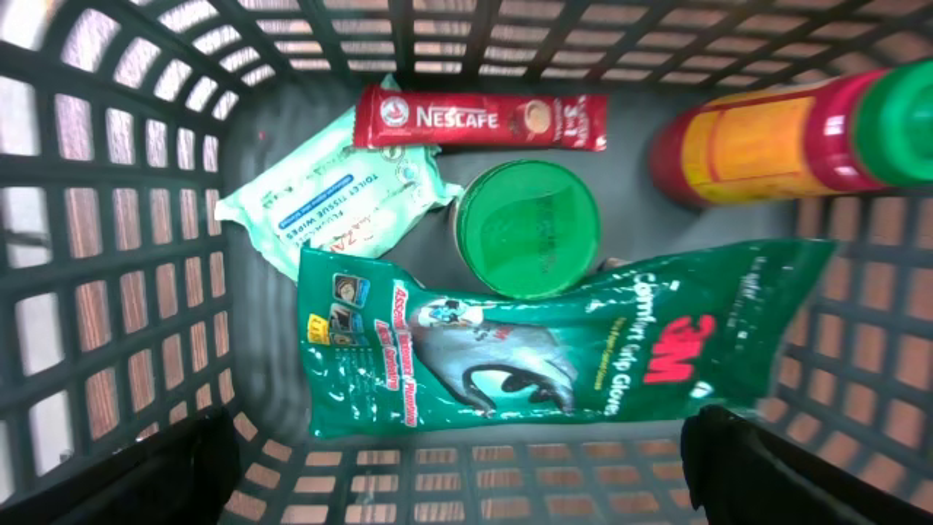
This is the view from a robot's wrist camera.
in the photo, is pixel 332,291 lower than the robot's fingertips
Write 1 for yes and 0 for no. 0
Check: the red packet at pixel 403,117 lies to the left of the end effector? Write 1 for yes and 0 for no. 1
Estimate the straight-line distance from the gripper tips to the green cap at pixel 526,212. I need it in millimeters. 137 mm
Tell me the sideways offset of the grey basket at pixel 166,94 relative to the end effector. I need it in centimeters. left: 13.4 cm
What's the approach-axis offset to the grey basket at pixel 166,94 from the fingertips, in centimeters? 14.9 cm
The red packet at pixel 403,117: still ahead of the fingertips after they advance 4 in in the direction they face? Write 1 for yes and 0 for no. 1
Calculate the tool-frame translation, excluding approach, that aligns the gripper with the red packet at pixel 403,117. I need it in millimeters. left: 34 mm and up: 31 mm
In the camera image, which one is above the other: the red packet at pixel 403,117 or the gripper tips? the red packet at pixel 403,117
